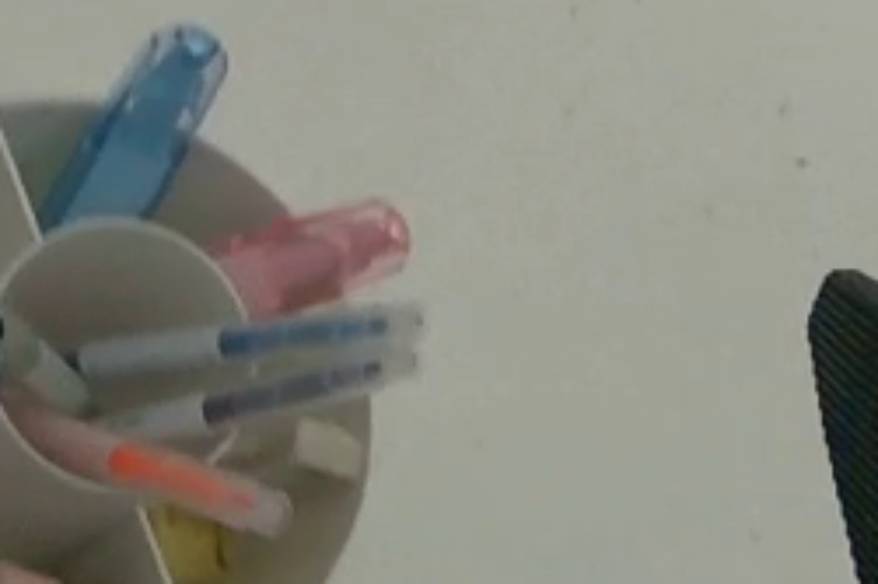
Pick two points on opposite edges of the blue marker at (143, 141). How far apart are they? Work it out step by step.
Actual span ≈ 2.3 cm
Edge pixels: (103, 116), (179, 165)
Span in the image = sqrt((179 - 103)^2 + (165 - 116)^2) = 90 px
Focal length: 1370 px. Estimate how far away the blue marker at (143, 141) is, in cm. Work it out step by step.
Distance = focal length * actual span / span in the image = 1370 * 2.3 / 90 = 35.0 cm
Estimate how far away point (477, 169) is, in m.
0.526
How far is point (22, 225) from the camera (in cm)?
32.5
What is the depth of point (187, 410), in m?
0.300
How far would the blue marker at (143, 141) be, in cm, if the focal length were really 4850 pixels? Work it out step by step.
Distance = focal length * actual span / span in the image = 4850 * 2.3 / 90 = 123.9 cm
